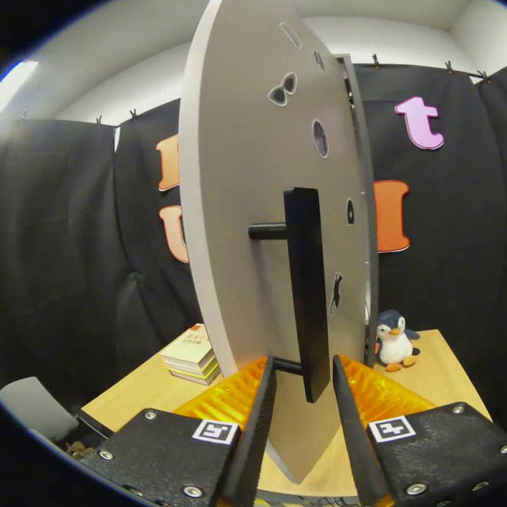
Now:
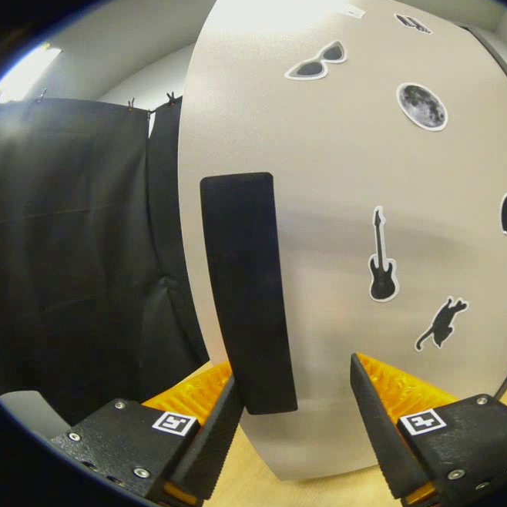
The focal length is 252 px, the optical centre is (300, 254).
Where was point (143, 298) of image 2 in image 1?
[117, 291]
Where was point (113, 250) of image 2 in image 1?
[90, 252]
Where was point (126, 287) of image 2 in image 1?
[102, 283]
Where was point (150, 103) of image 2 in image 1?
[114, 119]
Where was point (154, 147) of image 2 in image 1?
[120, 160]
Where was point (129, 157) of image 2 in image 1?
[99, 170]
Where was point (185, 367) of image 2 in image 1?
[153, 350]
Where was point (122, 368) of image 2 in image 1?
[103, 354]
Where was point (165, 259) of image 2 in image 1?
[133, 257]
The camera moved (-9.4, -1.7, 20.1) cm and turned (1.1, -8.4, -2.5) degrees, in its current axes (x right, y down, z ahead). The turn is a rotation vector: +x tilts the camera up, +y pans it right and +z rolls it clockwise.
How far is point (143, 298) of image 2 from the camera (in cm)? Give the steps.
In image 1: (117, 291)
Lens distortion: too large to triangulate
Estimated depth: about 85.7 cm
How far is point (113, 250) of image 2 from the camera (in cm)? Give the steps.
In image 1: (90, 252)
Lens distortion: too large to triangulate
Estimated depth: about 79.1 cm
